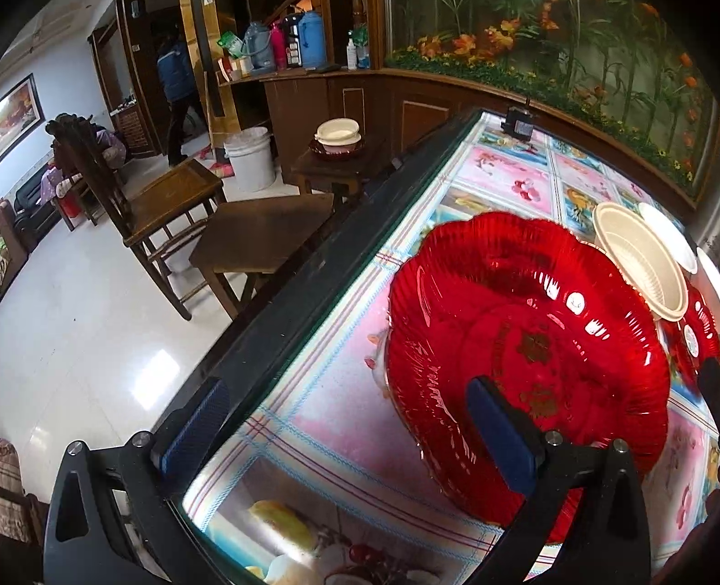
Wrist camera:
What's the additional depth of the surface at 205,139 compared with the surface at 302,302 (m)? Round it.

Approximately 2.33 m

From the camera, how far is the surface at 132,462 (m)? Round it.

Approximately 0.05 m

At what distance from the camera does the surface at 544,275 appear (m)? Round it.

Approximately 0.18 m

Between the surface at 560,165 and the surface at 361,323, which is at greater depth?

The surface at 560,165

How far away from the viewer does the surface at 233,228 sit (m)? Round it.

Approximately 0.68 m

What's the spatial distance between the surface at 361,323 and the surface at 132,462 (m)? Round it.

Approximately 0.14 m

